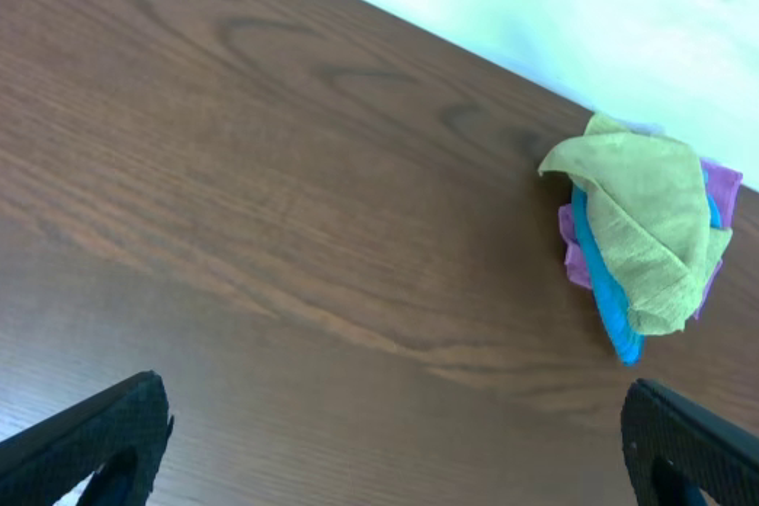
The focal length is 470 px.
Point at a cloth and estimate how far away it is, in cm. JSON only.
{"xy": [634, 170], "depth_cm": 48.4}
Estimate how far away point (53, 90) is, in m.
0.41
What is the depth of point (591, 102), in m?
0.57
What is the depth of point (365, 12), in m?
0.51
